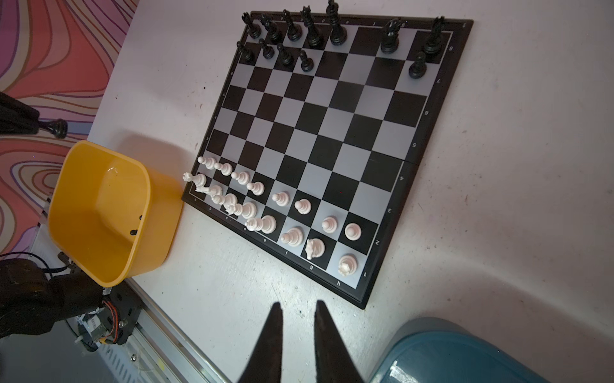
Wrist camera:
To reach the black pawn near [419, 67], what x, y, z offset in mm should be added to the fingertip position? Axes are the camera's: x forward, y left, z up.
116, -122, 164
